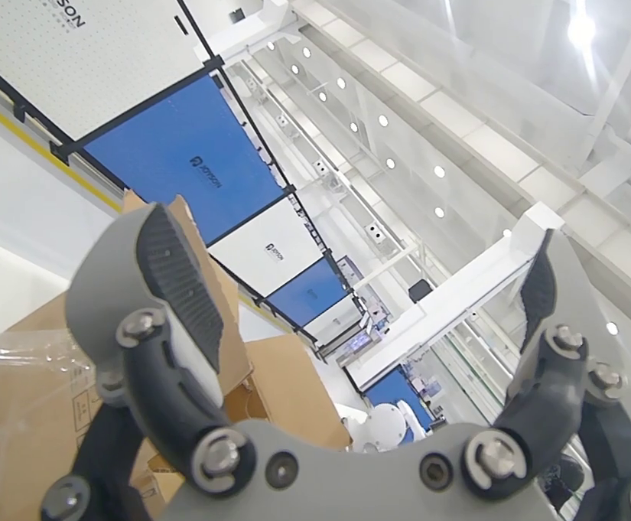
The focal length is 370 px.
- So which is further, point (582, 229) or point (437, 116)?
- Point (437, 116) is the more distant one.
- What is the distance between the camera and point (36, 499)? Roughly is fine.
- 0.3 m from the camera.
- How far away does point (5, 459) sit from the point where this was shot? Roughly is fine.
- About 0.3 m.
